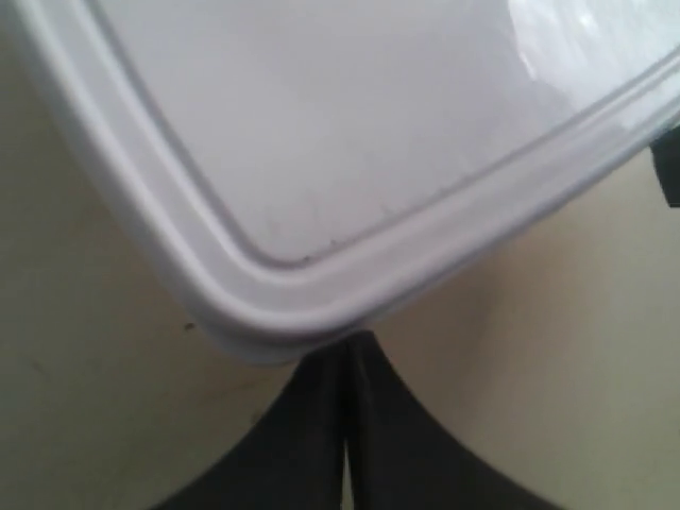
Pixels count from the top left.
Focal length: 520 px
Prompt: how far between pixel (547,375) and pixel (456,326)
Use centimeters.
Response: 4.0 centimetres

Prompt: Can you tell how far pixel (547,375) is from the camera (centimeters)?
Response: 19.2 centimetres

Prompt: Less than 20 centimetres from the camera: is that where pixel (75,323) is? Yes or no?
Response: yes

